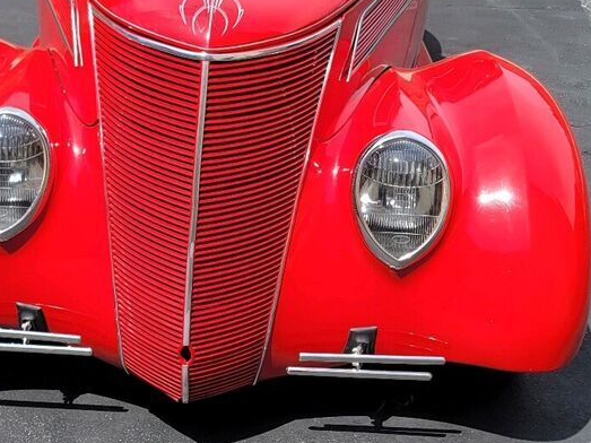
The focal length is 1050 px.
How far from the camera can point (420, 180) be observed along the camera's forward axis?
10.7 ft

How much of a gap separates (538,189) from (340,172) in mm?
615

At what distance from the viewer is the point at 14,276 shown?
3.34 metres

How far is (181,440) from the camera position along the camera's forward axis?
11.8 feet

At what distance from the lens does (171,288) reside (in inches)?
126

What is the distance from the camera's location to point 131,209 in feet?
10.6

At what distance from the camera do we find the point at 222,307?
3234 millimetres

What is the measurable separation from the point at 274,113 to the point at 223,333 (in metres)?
0.70

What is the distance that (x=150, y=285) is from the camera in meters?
3.23

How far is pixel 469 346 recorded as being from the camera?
133 inches

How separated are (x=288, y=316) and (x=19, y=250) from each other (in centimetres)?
89

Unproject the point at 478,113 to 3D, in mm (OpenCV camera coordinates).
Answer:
(593, -355, 3499)

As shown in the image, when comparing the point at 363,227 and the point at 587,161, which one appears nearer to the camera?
the point at 363,227

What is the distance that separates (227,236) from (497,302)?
85 cm

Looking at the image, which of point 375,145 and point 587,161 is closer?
point 375,145

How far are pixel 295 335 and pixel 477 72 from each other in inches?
44.4

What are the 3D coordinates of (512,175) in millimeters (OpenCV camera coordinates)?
(669, -146, 3360)

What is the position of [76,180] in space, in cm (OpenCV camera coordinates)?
(-70, -13, 331)

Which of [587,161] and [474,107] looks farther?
[587,161]

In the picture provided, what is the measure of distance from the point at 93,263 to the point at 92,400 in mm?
682

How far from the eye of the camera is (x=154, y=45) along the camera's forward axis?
3068mm
